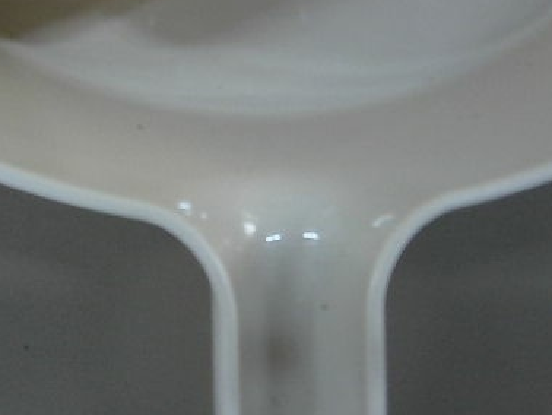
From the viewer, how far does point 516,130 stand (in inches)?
5.80

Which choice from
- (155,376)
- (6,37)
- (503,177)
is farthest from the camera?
(155,376)

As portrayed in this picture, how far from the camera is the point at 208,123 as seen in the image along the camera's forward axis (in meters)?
0.161

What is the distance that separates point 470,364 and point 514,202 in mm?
50

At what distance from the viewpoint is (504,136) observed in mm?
146

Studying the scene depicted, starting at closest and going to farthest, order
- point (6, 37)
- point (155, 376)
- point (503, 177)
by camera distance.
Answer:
point (503, 177) < point (6, 37) < point (155, 376)

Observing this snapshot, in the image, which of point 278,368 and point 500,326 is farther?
point 500,326

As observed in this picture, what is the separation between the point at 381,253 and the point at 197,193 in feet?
0.127

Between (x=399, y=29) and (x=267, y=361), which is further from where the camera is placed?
(x=399, y=29)

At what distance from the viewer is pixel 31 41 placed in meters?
0.163

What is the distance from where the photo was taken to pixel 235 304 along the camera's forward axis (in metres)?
0.135

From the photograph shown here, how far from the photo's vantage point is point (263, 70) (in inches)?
6.88

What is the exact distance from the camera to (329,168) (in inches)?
5.79

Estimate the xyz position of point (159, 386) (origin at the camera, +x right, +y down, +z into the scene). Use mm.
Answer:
(-33, 51, 195)

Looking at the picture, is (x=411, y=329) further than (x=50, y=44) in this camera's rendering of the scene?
Yes

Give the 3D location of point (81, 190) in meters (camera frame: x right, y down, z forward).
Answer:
(-0.036, -0.003, 0.123)

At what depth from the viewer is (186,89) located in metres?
0.170

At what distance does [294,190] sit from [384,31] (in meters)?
0.060

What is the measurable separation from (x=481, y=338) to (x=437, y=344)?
0.52 inches

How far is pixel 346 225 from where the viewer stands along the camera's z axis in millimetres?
139

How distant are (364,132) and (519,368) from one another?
94 mm

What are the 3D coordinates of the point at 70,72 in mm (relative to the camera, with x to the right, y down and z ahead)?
(-51, -34, 166)

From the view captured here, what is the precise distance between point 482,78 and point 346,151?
4.6cm
